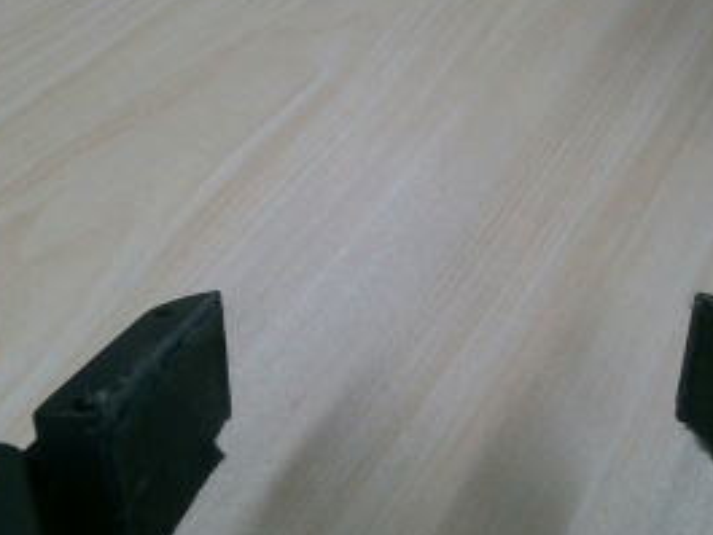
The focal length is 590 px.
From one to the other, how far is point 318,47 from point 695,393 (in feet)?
0.503

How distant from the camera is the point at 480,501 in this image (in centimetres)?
11.9

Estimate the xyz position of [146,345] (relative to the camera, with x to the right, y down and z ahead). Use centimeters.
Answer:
(-2.7, 1.0, 7.8)

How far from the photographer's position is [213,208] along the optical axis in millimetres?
159

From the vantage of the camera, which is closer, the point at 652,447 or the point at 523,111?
the point at 652,447

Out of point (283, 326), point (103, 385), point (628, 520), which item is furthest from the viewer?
point (283, 326)

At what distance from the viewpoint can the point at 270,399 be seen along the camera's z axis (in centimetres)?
13.2

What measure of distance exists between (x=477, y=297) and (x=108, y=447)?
9.8cm

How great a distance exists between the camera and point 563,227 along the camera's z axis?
154mm

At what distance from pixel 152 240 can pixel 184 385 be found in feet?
0.267

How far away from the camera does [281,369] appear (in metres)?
0.136

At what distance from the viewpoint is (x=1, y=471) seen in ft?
0.207

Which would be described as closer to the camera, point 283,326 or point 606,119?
point 283,326

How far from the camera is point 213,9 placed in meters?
0.202

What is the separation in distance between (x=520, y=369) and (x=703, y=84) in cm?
12.1

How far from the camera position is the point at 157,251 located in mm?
153

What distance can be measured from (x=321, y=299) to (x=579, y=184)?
8.0 centimetres

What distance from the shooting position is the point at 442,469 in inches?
4.83

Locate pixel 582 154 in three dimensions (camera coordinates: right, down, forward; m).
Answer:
(0.066, -0.033, 0.167)

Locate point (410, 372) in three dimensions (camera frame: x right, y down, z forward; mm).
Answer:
(13, 24, 134)

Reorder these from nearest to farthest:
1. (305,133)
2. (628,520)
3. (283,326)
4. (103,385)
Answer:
1. (103,385)
2. (628,520)
3. (283,326)
4. (305,133)

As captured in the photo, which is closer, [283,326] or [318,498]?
[318,498]

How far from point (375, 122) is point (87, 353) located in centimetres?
9.9
